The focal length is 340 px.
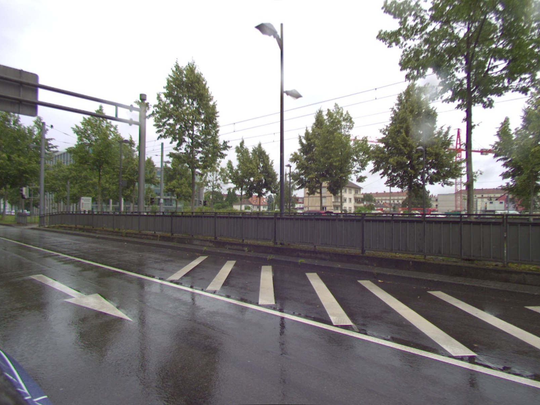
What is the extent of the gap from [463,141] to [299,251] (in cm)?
461

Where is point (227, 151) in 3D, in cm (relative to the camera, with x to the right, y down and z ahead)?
(-163, -191, 1305)

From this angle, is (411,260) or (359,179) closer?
(411,260)

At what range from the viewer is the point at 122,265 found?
16.4 m

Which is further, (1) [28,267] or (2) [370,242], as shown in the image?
(1) [28,267]

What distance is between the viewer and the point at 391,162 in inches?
1072

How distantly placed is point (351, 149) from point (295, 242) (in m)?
13.1

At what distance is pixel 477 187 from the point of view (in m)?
6.82

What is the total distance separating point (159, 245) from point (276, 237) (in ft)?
18.7

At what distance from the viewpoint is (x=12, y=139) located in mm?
35193

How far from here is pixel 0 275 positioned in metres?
8.04

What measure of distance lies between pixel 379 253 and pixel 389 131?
2354 cm

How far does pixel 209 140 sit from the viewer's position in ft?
46.1

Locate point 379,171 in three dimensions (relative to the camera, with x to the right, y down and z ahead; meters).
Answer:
(10.71, -2.89, 32.65)

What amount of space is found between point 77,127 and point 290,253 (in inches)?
655

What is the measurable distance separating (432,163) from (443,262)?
25557mm

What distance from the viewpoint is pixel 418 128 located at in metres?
28.6

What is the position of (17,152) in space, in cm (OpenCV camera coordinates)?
(-2419, -465, 3303)

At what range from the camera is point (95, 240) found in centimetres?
1725

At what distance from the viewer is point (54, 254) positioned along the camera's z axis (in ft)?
38.8

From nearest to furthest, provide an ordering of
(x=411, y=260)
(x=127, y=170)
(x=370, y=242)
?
1. (x=411, y=260)
2. (x=370, y=242)
3. (x=127, y=170)

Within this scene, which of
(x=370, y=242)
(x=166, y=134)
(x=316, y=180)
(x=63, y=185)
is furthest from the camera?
(x=63, y=185)

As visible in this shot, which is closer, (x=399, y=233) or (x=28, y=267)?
(x=399, y=233)
